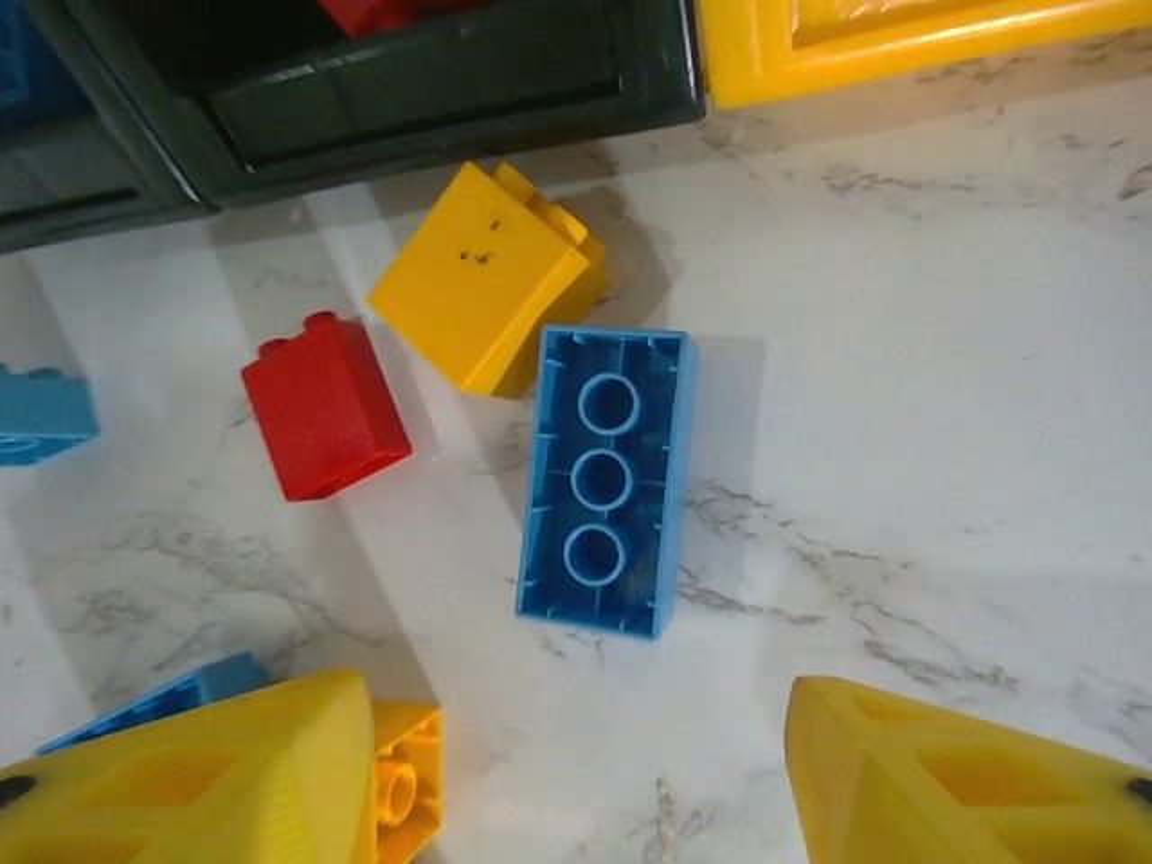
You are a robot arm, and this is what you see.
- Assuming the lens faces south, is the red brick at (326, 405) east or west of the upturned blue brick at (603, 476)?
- East.
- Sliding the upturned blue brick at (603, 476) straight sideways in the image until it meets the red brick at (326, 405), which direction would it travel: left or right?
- Left.
